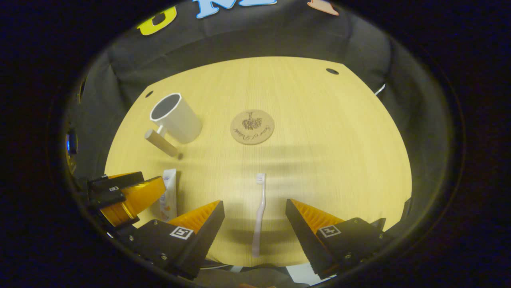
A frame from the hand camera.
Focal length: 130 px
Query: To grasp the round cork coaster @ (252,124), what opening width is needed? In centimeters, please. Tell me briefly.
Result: The round cork coaster @ (252,124) is roughly 8.5 centimeters across.
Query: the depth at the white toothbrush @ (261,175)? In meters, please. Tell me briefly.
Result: The white toothbrush @ (261,175) is at a depth of 0.201 meters.
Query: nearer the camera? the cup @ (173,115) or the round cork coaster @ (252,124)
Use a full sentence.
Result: In the depth comparison of the cup @ (173,115) and the round cork coaster @ (252,124), the closer one is the cup.
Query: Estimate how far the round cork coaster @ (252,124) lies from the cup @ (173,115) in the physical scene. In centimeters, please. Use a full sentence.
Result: The actual distance between the cup @ (173,115) and the round cork coaster @ (252,124) is close to 14.8 centimeters.
